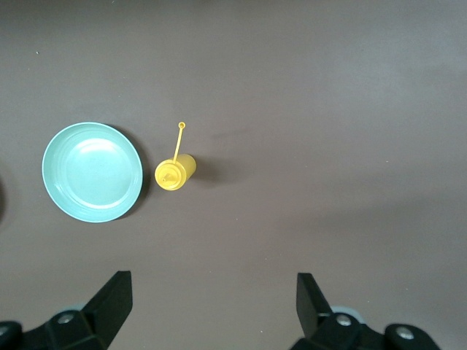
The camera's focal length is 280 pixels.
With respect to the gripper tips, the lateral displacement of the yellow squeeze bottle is 0.08 m left.
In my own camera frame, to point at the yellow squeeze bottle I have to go up.
